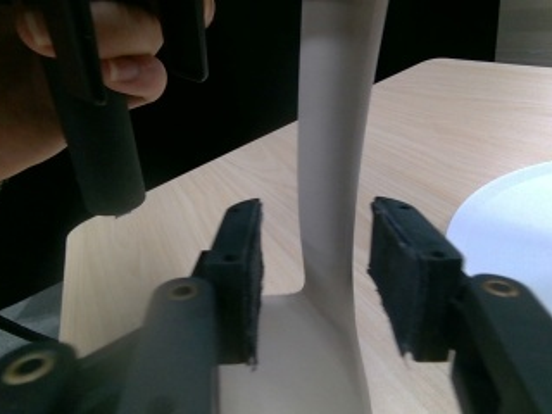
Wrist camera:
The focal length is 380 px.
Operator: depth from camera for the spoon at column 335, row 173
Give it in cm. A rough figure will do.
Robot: 10cm
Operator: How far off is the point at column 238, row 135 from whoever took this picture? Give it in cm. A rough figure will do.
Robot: 90cm
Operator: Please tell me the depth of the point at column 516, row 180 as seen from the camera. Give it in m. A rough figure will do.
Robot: 0.28m
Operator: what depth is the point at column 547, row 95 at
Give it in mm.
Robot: 400mm
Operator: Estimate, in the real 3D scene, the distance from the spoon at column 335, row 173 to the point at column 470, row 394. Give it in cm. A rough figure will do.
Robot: 6cm
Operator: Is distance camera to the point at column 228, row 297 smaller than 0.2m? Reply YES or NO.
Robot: YES
